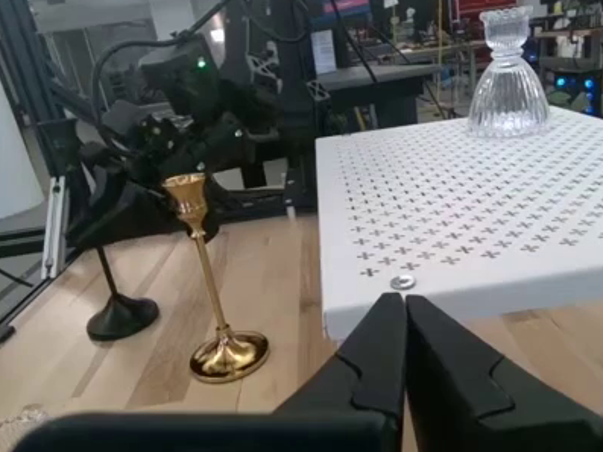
How far is the point at (574,44) from where the picture was taken (inches)?
=> around 136.8 inches
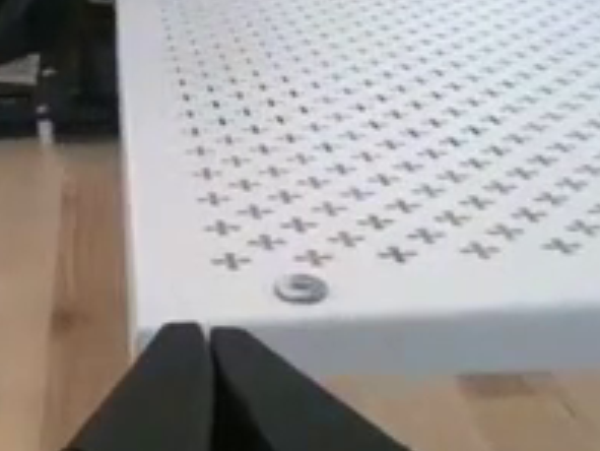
How far is the point at (53,345) from where the picture was taken (inches)?
=> around 18.2 inches
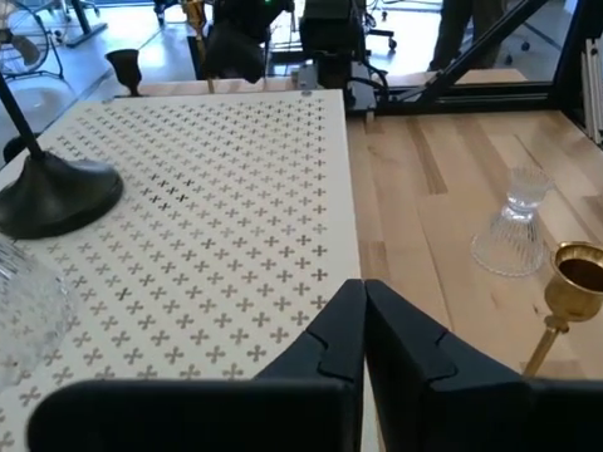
How far is the point at (364,298) from where the picture was taken (inches)?
=> around 3.6 inches
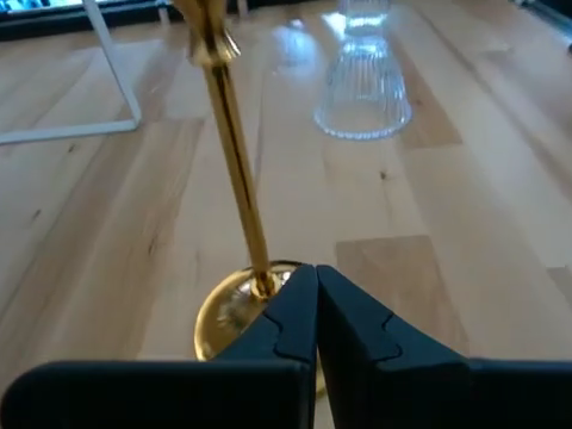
How far is the point at (171,379) from where the picture was taken (inches)?
=> around 1.4 inches
